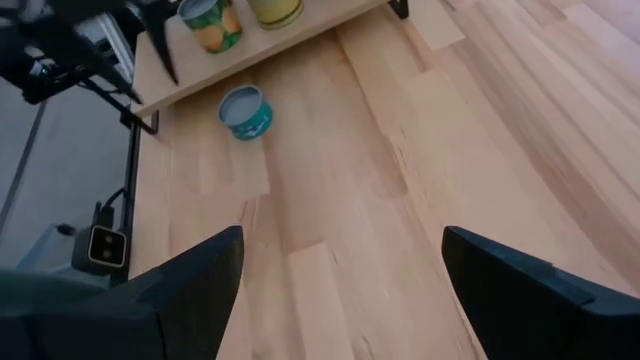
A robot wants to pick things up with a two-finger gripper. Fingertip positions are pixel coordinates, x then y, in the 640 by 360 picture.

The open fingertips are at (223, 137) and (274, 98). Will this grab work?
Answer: Yes

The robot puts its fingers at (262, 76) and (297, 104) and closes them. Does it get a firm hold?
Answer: No

